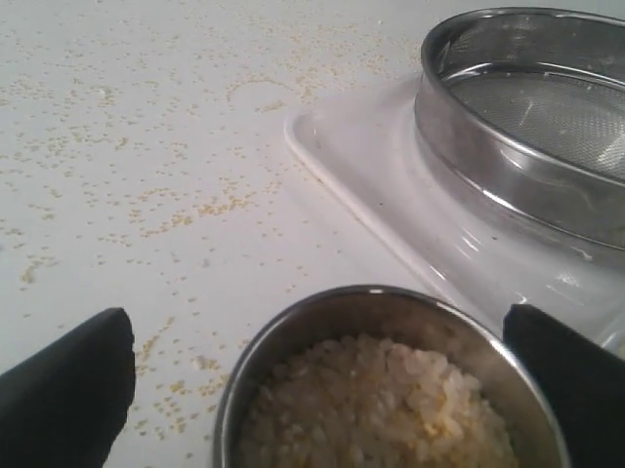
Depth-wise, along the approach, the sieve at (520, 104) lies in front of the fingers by 224 mm.
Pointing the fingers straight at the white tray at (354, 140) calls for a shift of 24 mm right and 12 mm up.
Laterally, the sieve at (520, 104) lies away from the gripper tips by 136 mm right.
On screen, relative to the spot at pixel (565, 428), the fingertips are higher.
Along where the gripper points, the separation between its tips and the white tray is 179 mm.
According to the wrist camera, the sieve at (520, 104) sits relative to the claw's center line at 26 mm up.
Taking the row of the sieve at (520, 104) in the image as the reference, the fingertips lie below it.
